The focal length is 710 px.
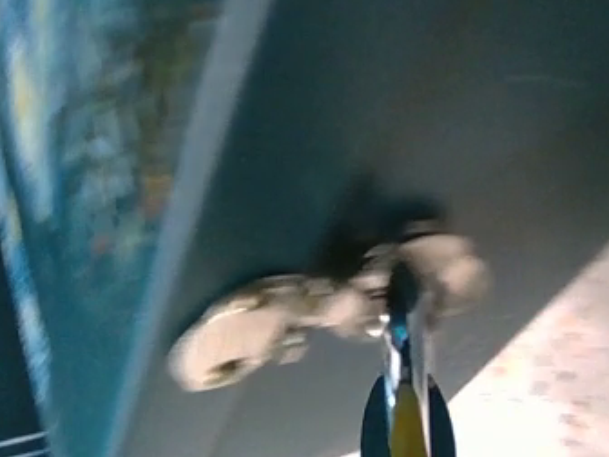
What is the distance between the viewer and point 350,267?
0.084 meters

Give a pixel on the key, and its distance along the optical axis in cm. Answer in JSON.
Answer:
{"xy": [406, 436], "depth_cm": 7.7}

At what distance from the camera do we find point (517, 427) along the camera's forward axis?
0.133m

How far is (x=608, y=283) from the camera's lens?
0.110 metres

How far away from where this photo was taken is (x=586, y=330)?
0.115m

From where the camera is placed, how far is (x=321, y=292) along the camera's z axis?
0.081 meters

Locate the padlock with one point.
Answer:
[280, 316]

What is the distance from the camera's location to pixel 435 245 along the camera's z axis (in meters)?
0.080
